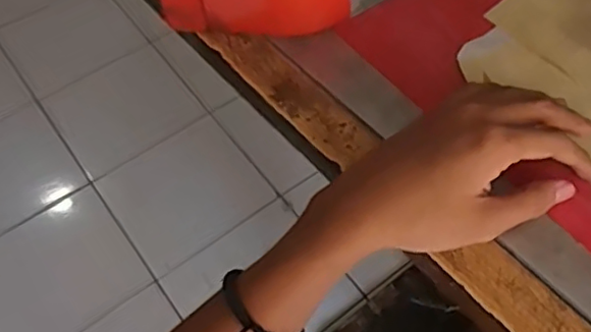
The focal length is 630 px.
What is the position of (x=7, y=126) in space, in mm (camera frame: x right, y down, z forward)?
(-646, -97, 1600)

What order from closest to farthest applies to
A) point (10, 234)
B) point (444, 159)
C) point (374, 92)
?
point (444, 159) < point (374, 92) < point (10, 234)

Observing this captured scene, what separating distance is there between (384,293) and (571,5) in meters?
0.875

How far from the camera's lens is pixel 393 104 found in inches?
15.77

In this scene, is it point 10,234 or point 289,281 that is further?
point 10,234

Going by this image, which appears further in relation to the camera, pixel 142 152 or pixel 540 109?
pixel 142 152

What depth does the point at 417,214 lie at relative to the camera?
0.329m

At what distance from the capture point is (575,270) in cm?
33.1

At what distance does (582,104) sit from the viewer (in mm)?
390

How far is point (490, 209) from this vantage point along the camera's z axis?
1.087ft

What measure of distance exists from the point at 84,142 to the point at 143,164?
140mm

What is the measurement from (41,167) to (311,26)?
1243 mm

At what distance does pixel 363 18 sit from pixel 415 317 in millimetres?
865

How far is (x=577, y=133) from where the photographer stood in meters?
0.362

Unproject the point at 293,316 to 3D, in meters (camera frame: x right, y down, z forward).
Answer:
(0.002, 0.081, 0.357)

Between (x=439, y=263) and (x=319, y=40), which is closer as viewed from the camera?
(x=439, y=263)

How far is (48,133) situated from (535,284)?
1430mm

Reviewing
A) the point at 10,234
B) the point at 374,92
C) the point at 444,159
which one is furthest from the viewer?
the point at 10,234

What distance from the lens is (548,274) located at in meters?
0.335

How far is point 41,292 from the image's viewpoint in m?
1.525

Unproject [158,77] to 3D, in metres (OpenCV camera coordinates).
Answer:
(-0.319, -0.219, 1.613)

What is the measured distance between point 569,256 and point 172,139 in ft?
4.247

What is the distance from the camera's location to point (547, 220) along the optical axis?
0.344 meters
